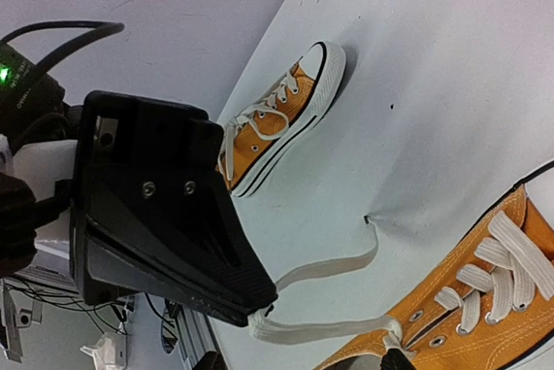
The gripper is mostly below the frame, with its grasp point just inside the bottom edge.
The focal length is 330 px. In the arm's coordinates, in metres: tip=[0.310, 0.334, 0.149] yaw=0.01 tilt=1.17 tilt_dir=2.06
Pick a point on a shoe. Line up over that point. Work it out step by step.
Shoe: pixel (264, 131)
Spot straight below the gripper: (451, 350)
Error right in the image ≈ -0.178 m
Error up in the image ≈ 0.252 m
Image right, in the arm's axes = (cos(yaw), sin(yaw)) = (cos(0.01), sin(0.01)) = (1.000, 0.010)
Image up, in the arm's axes = (-sin(yaw), cos(yaw)) = (-0.010, 1.000)
Move = error right · image right + error up · image up = -0.178 · (1.000, 0.010) + 0.252 · (-0.010, 1.000) = (-0.181, 0.250) m
Target = tip + move = (0.310, 0.334) + (-0.181, 0.250) = (0.129, 0.584) m
Length of the move = √((-0.181)² + 0.250²) = 0.309 m
Lined up to begin with (within 0.02 m)? 0.309 ≥ 0.02, so no
